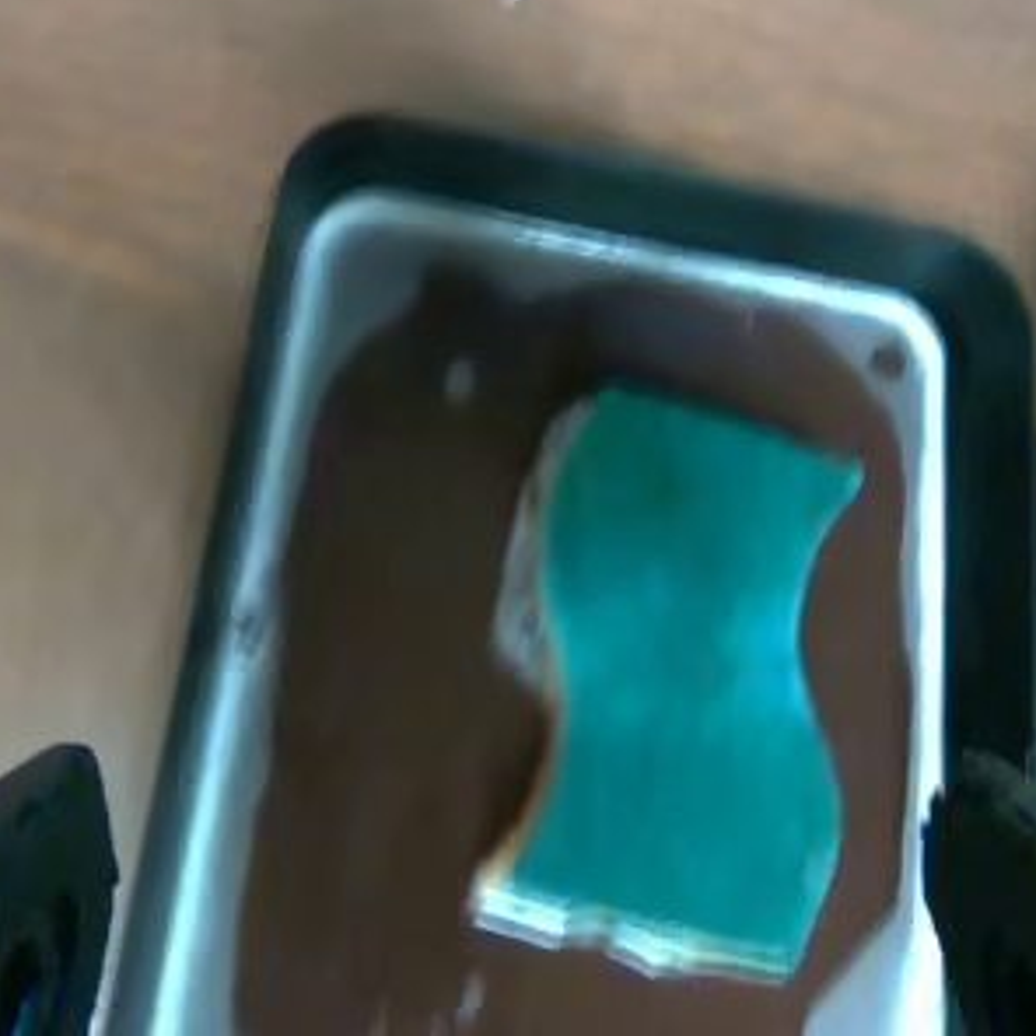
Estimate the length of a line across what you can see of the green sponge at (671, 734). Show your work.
True span ≈ 12.3 cm
Endpoints: (647, 967), (706, 410)
Span in pixels = √((706 − 647)² + (967 − 410)²) = 560 px
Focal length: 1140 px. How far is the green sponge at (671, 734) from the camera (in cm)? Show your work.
Distance from the camera = focal length × true span / span in pixels = 1140 × 12.3 / 560 = 25.0 cm
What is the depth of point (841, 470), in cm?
27.0
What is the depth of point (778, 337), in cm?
29.9
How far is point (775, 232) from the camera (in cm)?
28.8
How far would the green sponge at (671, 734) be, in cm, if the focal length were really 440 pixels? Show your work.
Distance from the camera = focal length × true span / span in pixels = 440 × 12.3 / 560 = 9.7 cm
